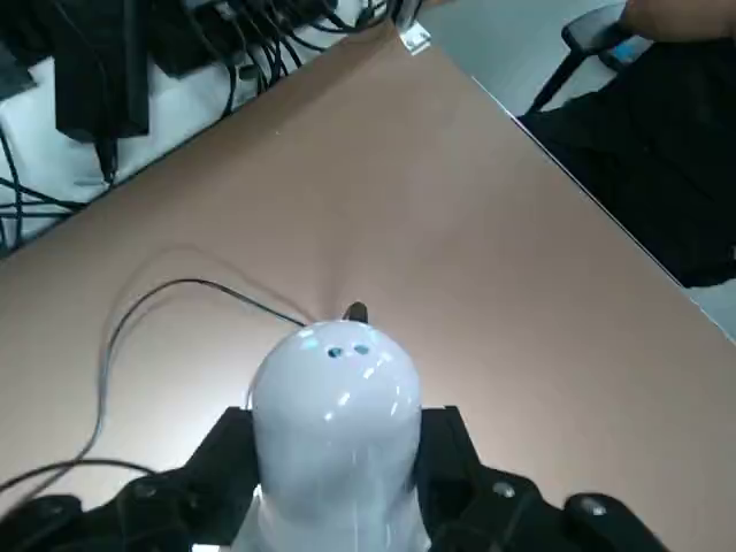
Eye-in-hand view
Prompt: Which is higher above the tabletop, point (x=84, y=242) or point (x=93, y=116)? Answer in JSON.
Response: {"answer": "point (x=93, y=116)"}

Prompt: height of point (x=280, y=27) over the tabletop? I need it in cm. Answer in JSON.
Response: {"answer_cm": 3.5}

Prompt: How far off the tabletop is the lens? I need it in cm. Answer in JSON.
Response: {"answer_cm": 48.0}

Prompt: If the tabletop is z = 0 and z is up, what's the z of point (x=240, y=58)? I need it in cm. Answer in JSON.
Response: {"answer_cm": 2.5}

